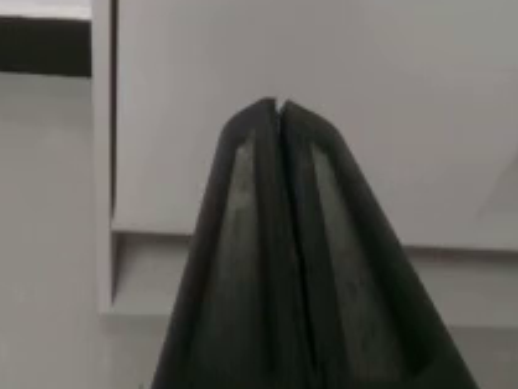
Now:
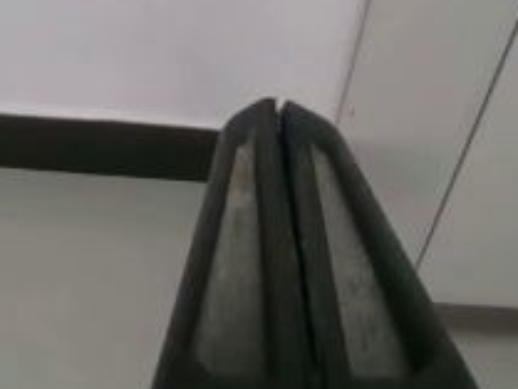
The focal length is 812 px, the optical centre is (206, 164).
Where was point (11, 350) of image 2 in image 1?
out of view
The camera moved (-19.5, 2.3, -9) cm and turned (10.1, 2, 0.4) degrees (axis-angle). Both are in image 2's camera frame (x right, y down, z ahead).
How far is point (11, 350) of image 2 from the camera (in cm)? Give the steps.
In image 1: out of view, so can't triangulate
Depth by eye ≈ 58.1 cm
